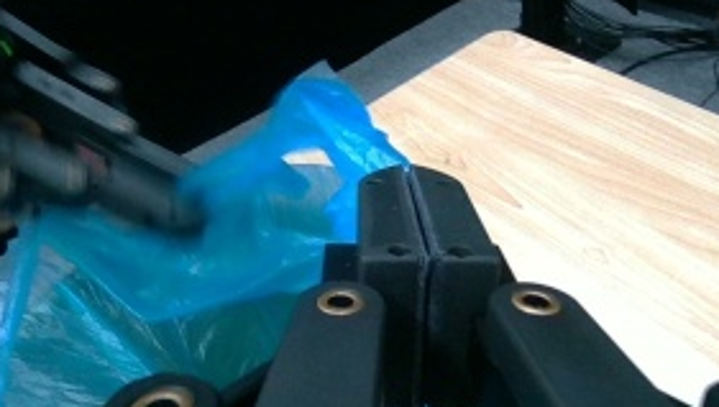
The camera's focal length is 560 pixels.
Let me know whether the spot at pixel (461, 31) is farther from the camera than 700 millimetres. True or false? True
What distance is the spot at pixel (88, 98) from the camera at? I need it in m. Approximately 0.215 metres
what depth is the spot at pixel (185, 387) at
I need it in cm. Approximately 6.1 centimetres
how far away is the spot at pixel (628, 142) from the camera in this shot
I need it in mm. Approximately 503 millimetres
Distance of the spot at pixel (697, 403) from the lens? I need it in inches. Approximately 13.4 inches
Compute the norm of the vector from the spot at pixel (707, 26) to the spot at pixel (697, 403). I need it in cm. Approximately 147.0 centimetres
